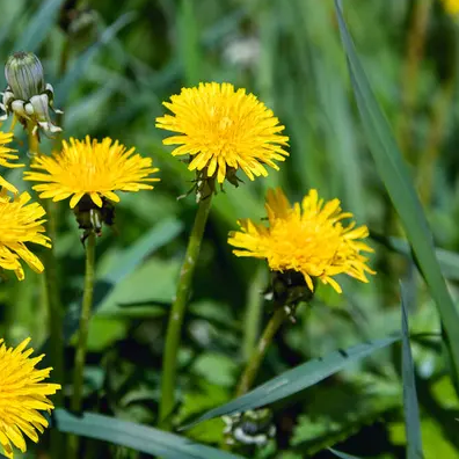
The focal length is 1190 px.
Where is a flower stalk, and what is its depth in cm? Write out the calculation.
Position in the image: (180, 313)
Opposite edges: (161, 427), (205, 197)
Size in the image = √((205 − 161)² + (427 − 197)²) = 234 px
True size ≈ 6.8 cm
Depth = focal length × true size ÷ size in the image = 1190 × 6.8 ÷ 234 = 34.6 cm
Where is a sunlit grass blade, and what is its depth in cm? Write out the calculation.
Position in the image: (297, 380)
Opposite edges: (181, 429), (399, 336)
Size in the image = √((399 − 181)² + (429 − 336)²) = 237 px
True size ≈ 6.5 cm
Depth = focal length × true size ÷ size in the image = 1190 × 6.5 ÷ 237 = 32.6 cm
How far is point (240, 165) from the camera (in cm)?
30.9
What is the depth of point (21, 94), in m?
0.312
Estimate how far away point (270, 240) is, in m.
0.327
